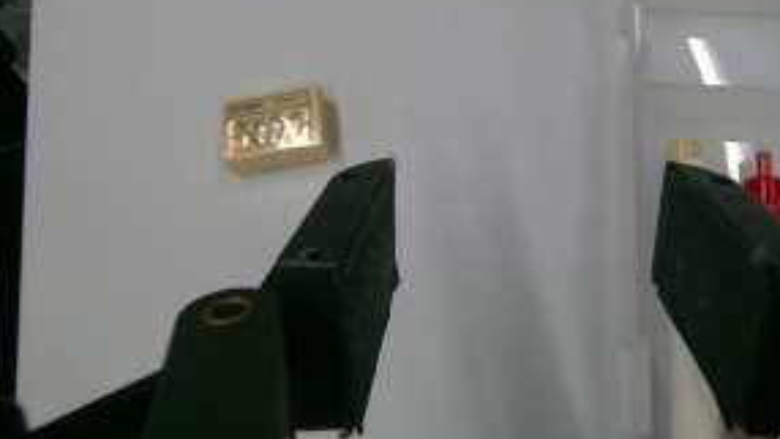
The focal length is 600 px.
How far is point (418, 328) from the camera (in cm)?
17.5
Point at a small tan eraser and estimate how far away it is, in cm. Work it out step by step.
Pixel: (276, 126)
Edges: (221, 140), (331, 120)
Size in pixels = sqrt((331 - 221)**2 + (140 - 120)**2) = 112 px
Real size ~ 3.5 cm
Distance from the camera = focal length * real size / size in pixels = 600 * 3.5 / 112 = 18.8 cm
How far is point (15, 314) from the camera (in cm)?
28.3
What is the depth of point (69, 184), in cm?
19.9
